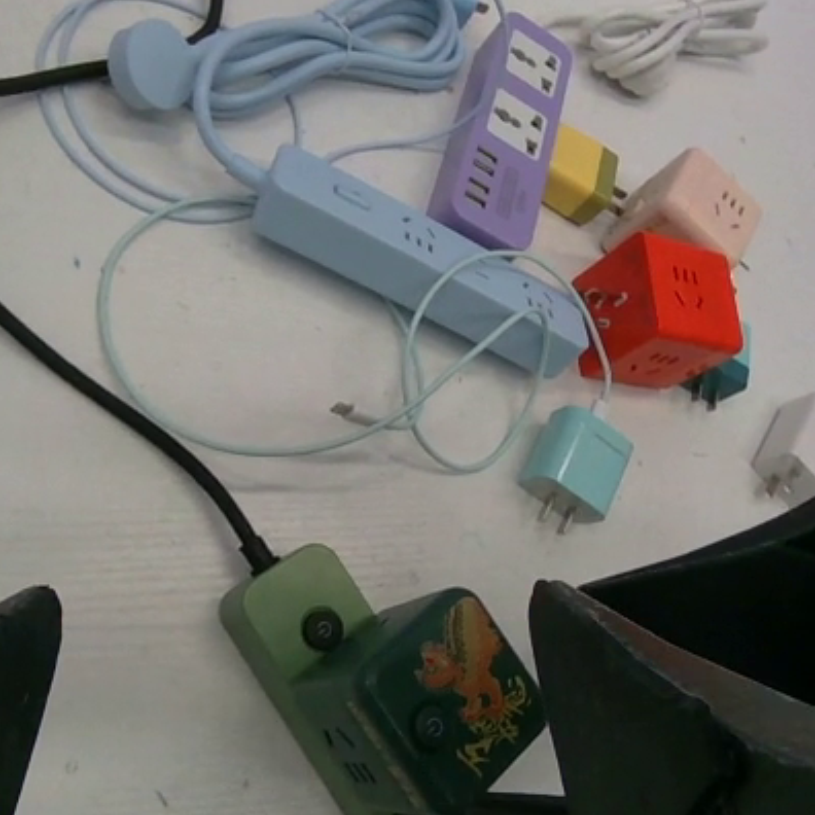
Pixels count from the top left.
Which way, left or right, should the long green power strip at (266, 610) be pushed, as seen from the camera, to bring it to the middle of the picture?
(A) left
(B) right
B
Discarding the one that sits lower in the picture, which of the blue power strip at (324, 215) or the long green power strip at (266, 610) is kept?
(A) the long green power strip
(B) the blue power strip
B
